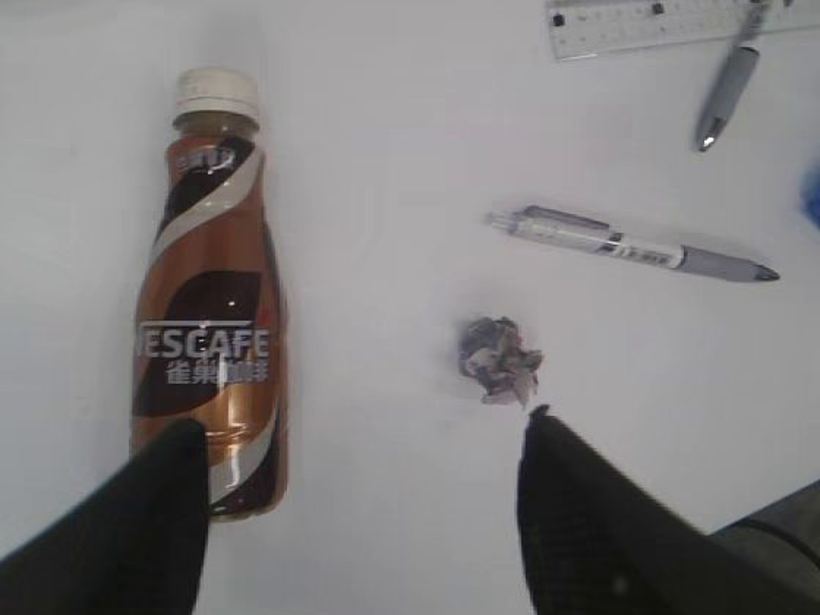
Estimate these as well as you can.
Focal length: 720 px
Turned upside down, would this picture show the coffee bottle located at x=213, y=363 on the gripper's left? -> no
Which side of the coffee bottle located at x=213, y=363 do I nudge, left or right, so it ends up closer to the middle of the image? -> left
